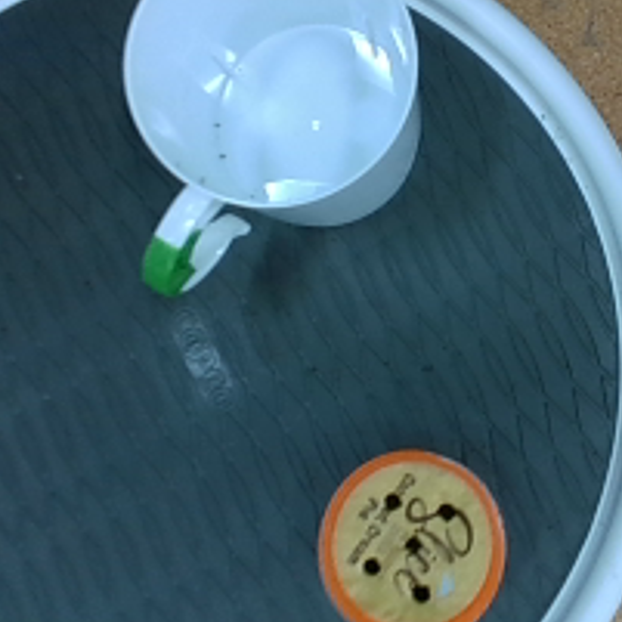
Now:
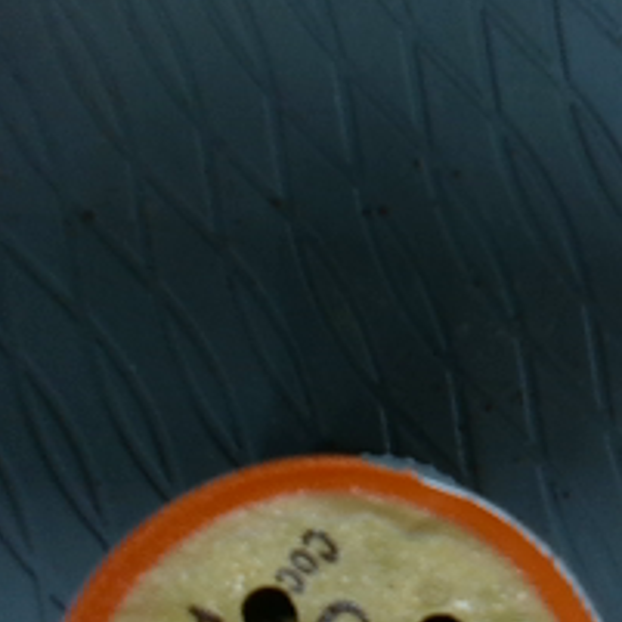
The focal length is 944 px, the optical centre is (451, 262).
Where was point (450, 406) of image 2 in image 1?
[456, 450]
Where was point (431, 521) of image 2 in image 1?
[444, 472]
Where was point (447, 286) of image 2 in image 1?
[456, 400]
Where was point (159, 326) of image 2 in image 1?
[339, 414]
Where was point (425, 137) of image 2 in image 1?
[448, 339]
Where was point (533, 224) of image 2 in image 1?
[491, 375]
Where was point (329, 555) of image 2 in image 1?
[412, 483]
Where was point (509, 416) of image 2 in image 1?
[480, 454]
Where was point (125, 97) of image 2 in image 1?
[329, 322]
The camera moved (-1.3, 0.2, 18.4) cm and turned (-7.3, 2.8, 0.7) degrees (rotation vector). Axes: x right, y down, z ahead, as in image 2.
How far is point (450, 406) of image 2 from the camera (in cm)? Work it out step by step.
Match in image 1: (456, 450)
Lens distortion: small
With the camera's turn undone = (456, 450) rotated by (7.3, -2.8, -0.7) degrees = (412, 328)
Disparity in y = 328 - 406 = -78 px
Pixels from centre = 328 - 262 = 66 px
Depth = (focal length * move down - pixels from centre * move ahead) / disparity = (944 * 0.2 - 66 * 18.4) / (-78) = (188.8 - 1214.4) / (-78) = -1025.6 / (-78) = 13.1 cm
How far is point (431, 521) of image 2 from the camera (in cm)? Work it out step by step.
Match in image 1: (444, 472)
Lens distortion: small
With the camera's turn undone = (444, 472) rotated by (7.3, -2.8, -0.7) degrees = (400, 349)
Disparity in y = 349 - 521 = -172 px
Pixels from centre = 349 - 262 = 87 px
Depth = (focal length * move down - pixels from centre * move ahead) / disparity = (944 * 0.2 - 87 * 18.4) / (-172) = (188.8 - 1600.8) / (-172) = -1412 / (-172) = 8.2 cm
